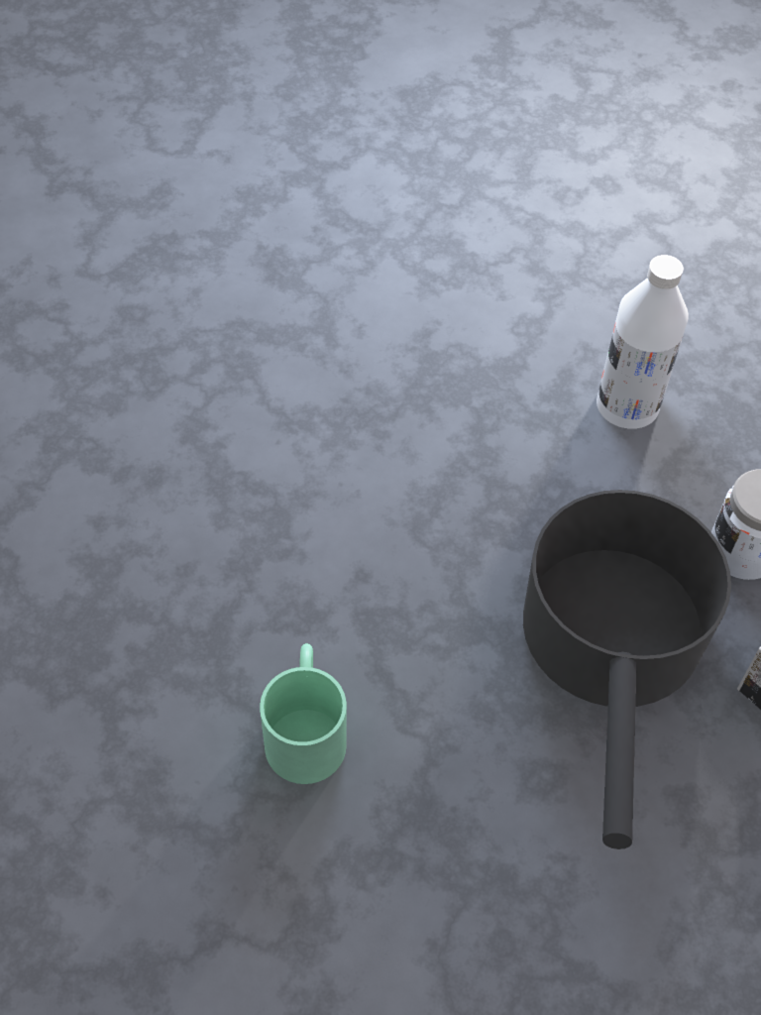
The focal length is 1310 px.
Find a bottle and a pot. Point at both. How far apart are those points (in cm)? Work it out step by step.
Bottle: at (644, 347), depth ≈ 123.1 cm
Pot: at (623, 602), depth ≈ 121.0 cm
Gap across the image ≈ 23.9 cm
Depth gap = 123.1 - 121.0 = 2.1 cm
Straight-line distance = sqrt(gap across the image^2 + depth gap^2) = sqrt(23.9^2 + 2.1^2) = 24.0 cm
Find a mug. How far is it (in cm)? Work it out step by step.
Pixel: (304, 718)
Opposite edges: (298, 667), (311, 782)
Size in pixels = sqrt((311 - 298)^2 + (782 - 667)^2) = 116 px
Physical size ≈ 10.0 cm
Depth = focal length * physical size / size in pixels = 1310 * 10.0 / 116 = 112.9 cm
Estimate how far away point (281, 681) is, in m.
1.084
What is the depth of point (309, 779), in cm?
110.0
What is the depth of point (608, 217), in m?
1.505
